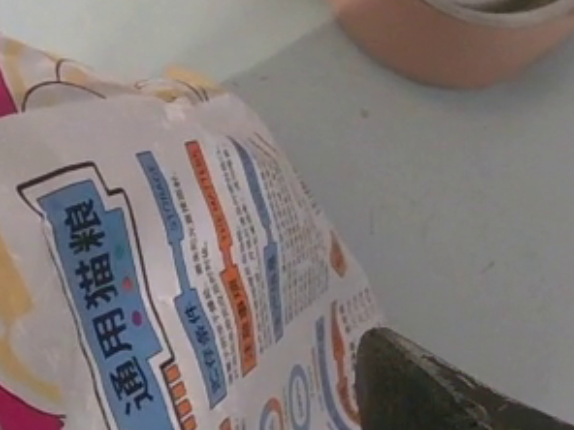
From the camera's point of view, which is nearer: the spot at (191,343) or the spot at (377,109)?
It's the spot at (191,343).

What distance is the spot at (388,281) from the camera at?
Approximately 45.8 centimetres.

How far is the spot at (61,76) from where the picture was taken?
The depth is 20.4 centimetres.

